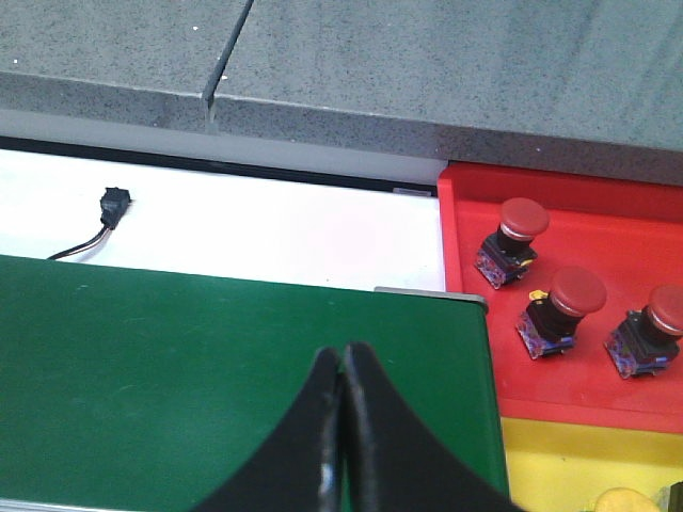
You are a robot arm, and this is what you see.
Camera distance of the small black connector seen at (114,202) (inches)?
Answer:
18.7 inches
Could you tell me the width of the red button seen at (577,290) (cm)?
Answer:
3.6 centimeters
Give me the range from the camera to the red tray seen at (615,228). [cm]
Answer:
51.1 centimeters
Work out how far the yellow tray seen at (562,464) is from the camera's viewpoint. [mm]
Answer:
358 millimeters
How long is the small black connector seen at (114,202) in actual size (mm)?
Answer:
37 millimeters
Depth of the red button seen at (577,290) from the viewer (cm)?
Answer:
36.1 centimeters
